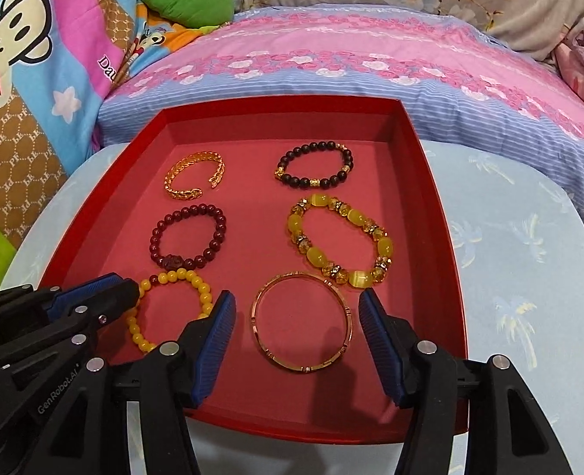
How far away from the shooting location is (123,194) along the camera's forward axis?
0.657 feet

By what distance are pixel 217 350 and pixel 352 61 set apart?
1.249ft

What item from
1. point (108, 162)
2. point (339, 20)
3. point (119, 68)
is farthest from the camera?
point (339, 20)

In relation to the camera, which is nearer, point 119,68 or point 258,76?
point 258,76

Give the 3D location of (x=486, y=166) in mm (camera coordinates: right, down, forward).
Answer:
(193, -69, 207)

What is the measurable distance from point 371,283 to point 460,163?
162 mm

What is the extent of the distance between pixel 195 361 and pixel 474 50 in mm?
790

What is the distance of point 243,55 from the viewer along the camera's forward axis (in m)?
0.36

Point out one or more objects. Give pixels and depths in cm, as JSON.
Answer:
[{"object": "red tray", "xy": [446, 242], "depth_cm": 11.1}]

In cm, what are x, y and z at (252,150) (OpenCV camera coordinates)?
(-3.8, -8.3, 24.5)

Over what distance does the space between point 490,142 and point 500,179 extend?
2.86 inches

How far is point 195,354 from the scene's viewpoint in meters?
0.08

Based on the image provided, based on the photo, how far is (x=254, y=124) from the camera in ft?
0.79

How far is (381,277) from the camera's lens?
0.15 metres

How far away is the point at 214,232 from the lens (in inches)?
7.48

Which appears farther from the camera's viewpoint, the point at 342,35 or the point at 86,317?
the point at 342,35

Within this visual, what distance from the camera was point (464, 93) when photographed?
246 mm

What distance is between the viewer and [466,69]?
0.31 m
